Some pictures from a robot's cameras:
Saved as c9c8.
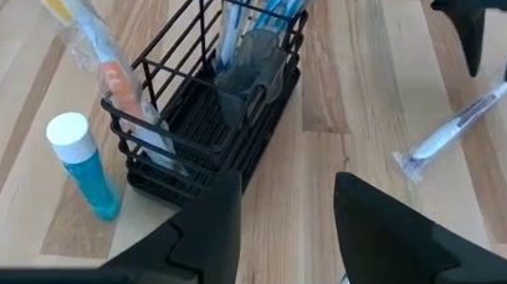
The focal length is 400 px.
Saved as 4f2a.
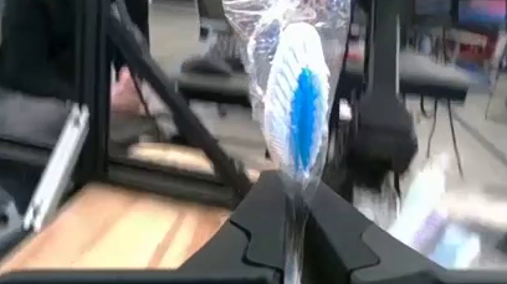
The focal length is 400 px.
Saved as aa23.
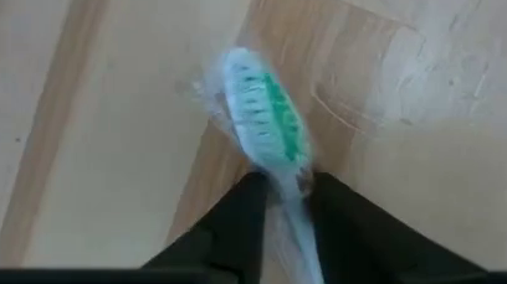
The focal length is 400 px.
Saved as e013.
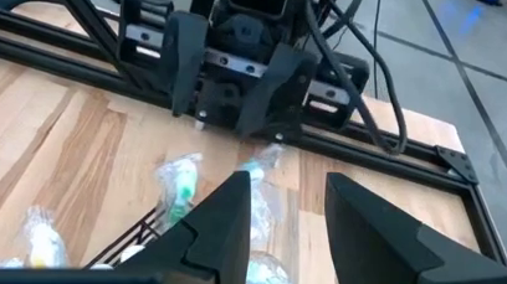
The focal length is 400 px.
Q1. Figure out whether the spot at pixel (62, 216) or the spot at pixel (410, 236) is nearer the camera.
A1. spot at pixel (410, 236)

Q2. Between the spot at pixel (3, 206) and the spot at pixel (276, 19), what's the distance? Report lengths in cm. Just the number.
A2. 31.5

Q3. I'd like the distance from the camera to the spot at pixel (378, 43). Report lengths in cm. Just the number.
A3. 286.0

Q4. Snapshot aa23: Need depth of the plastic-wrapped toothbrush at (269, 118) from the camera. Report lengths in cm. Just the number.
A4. 9.2

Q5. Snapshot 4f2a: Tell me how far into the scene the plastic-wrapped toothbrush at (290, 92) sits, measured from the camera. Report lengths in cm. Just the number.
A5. 9.0

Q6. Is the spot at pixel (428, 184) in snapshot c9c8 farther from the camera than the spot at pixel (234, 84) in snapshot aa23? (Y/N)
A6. Y

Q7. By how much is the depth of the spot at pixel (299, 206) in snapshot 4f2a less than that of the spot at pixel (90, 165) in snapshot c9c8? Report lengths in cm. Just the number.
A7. 14.7

